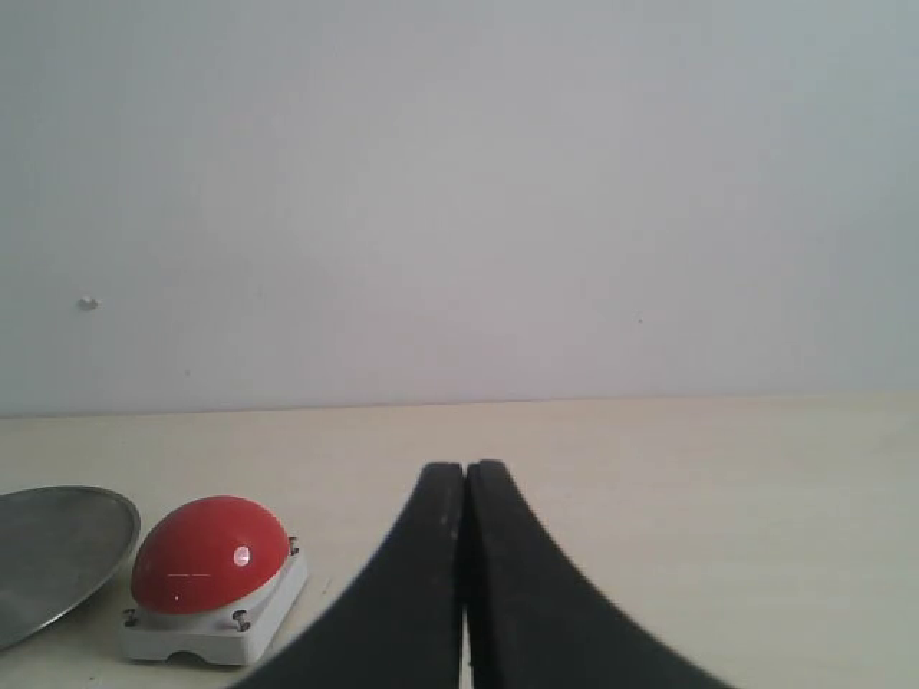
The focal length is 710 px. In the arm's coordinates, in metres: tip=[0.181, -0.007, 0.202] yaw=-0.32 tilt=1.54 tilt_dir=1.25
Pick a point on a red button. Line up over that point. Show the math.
Red button: pixel (210, 567)
Where the gripper would land: below the image
Offset right in the image: about -0.149 m
Offset up in the image: about 0.218 m
Image right, in the arm's axes = (cos(yaw), sin(yaw)) = (cos(-0.32), sin(-0.32)) = (0.949, -0.315)
Image up, in the arm's axes = (-sin(yaw), cos(yaw)) = (0.315, 0.949)
Move = offset right * image right + offset up * image up = -0.149 * (0.949, -0.315) + 0.218 * (0.315, 0.949) = (-0.073, 0.254) m
Goal = tip + move = (0.181, -0.007) + (-0.073, 0.254) = (0.108, 0.247) m
Distance to move = sqrt((-0.073)^2 + 0.254^2) = 0.264 m
Already lined up (within 0.02 m)? 0.264 >= 0.02, so no
